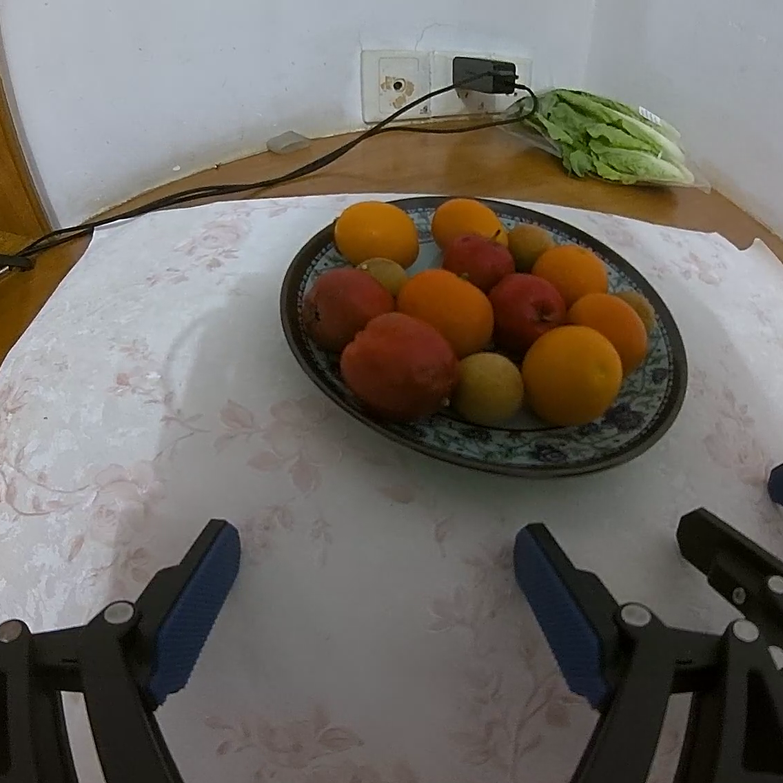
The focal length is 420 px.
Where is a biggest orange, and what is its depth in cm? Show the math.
Pixel: (444, 299)
Opposite edges: (411, 278), (489, 340)
Apparent span = √((489 - 411)² + (340 - 278)²) = 100 px
True span ≈ 3.4 cm
Distance = focal length × true span / apparent span = 420 × 3.4 / 100 = 14.3 cm
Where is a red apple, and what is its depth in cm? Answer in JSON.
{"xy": [528, 305], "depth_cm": 14.1}
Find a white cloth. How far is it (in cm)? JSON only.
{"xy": [375, 685], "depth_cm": 9.5}
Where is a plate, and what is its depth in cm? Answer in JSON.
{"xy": [528, 449], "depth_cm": 12.8}
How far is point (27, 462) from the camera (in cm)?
13.1
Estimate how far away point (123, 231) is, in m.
0.247
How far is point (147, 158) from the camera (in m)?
0.288
